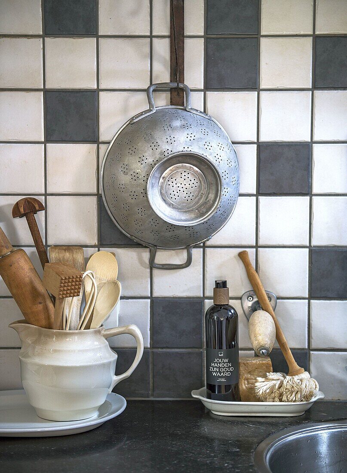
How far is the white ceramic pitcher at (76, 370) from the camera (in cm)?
85.5
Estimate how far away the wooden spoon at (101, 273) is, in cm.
102.5
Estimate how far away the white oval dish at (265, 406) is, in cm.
94.8
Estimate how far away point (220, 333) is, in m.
0.969
